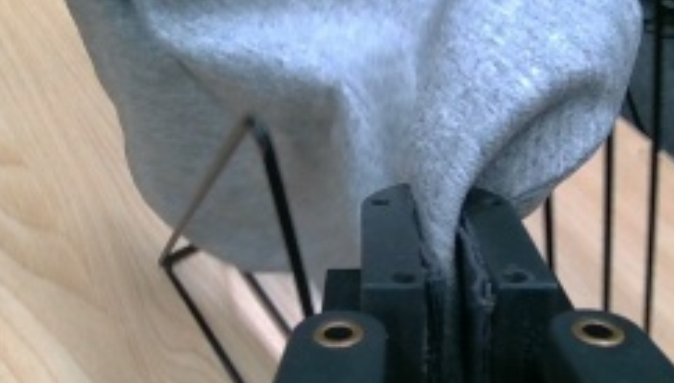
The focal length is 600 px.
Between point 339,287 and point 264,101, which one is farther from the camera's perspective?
point 264,101

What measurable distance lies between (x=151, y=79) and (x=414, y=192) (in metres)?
0.104

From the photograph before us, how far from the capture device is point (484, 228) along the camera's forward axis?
0.285 feet

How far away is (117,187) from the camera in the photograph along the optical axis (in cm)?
34.2

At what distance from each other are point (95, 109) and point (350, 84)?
0.922ft

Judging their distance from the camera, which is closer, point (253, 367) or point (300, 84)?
point (300, 84)

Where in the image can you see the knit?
(378, 40)

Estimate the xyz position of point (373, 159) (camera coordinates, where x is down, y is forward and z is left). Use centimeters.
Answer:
(-0.7, 13.0, -0.8)

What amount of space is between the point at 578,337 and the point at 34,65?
1.340ft

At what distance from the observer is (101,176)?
13.60 inches

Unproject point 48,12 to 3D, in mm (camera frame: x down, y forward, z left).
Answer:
(-124, 430, 198)

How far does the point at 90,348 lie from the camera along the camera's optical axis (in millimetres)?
283

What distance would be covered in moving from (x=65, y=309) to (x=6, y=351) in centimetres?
2.9

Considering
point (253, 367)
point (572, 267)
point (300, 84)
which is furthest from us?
point (572, 267)

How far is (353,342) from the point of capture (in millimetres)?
67

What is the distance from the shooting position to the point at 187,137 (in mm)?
183

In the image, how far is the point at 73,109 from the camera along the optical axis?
0.375 metres

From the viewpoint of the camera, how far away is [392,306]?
0.075m
